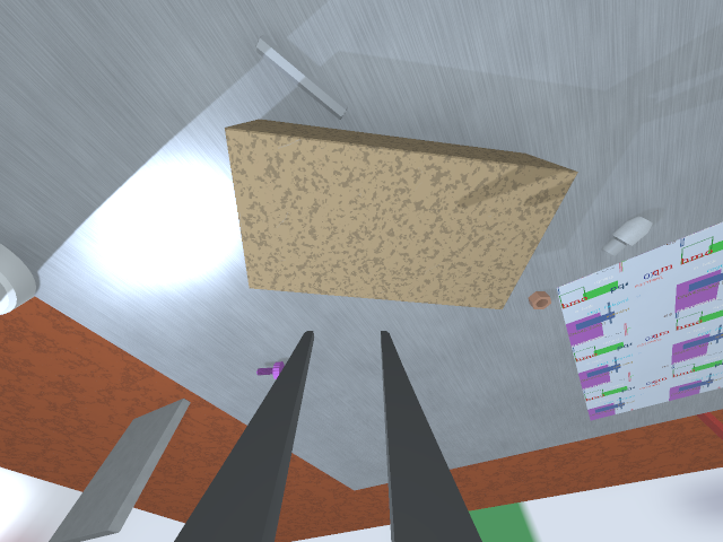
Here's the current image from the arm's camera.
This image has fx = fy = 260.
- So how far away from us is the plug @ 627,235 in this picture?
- About 0.209 m from the camera.
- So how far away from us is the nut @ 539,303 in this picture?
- About 0.261 m from the camera.
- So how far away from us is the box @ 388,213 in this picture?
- About 0.152 m from the camera.
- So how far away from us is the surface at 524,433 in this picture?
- About 0.416 m from the camera.
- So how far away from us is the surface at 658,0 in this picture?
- About 0.144 m from the camera.
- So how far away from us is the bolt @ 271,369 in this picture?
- About 0.305 m from the camera.
